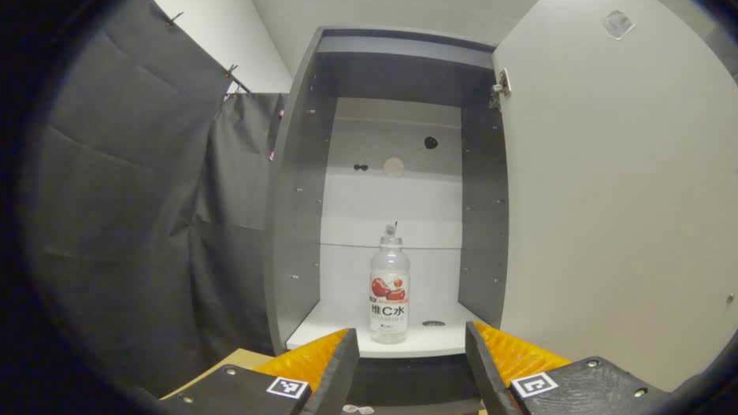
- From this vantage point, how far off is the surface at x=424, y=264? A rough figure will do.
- 26 centimetres
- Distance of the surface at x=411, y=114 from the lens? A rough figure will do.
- 26 centimetres
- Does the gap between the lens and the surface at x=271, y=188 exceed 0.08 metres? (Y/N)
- Y
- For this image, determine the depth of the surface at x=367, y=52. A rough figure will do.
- 17 centimetres
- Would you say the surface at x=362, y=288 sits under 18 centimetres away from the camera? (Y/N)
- N
